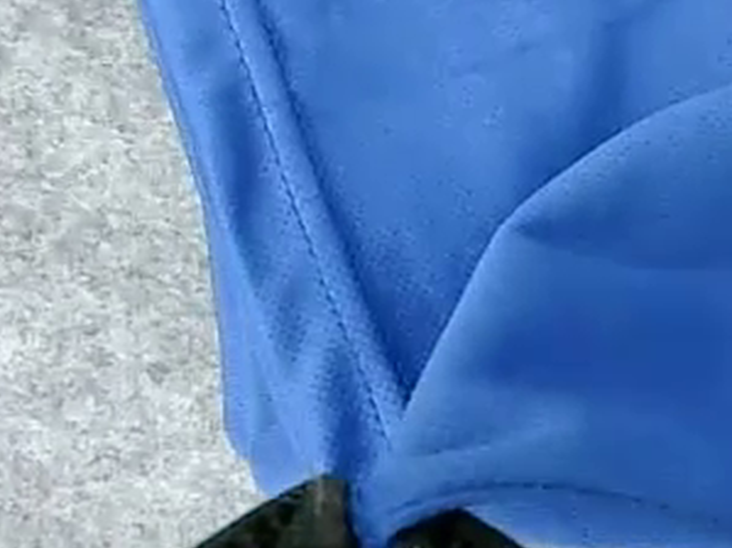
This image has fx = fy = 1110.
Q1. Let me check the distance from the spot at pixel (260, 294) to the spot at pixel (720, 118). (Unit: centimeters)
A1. Somewhere around 7.7 cm.

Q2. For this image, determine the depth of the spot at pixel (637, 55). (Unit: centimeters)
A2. It's roughly 17.8 cm from the lens.

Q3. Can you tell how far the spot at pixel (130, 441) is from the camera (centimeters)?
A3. It's 22.2 cm away.

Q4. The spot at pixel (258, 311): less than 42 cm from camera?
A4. Yes.

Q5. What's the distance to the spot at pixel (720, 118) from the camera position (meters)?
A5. Close to 0.164 m.

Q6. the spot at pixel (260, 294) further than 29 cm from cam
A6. No.

